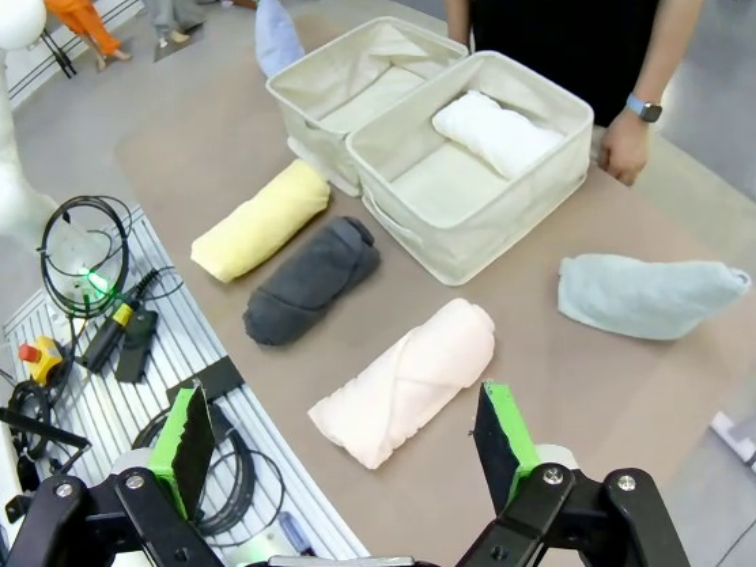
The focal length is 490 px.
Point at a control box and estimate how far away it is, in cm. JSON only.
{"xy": [118, 324], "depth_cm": 91.8}
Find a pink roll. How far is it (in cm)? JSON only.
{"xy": [405, 381], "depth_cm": 51.4}
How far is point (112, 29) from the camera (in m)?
3.670
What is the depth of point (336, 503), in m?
0.532
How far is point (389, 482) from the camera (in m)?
0.532
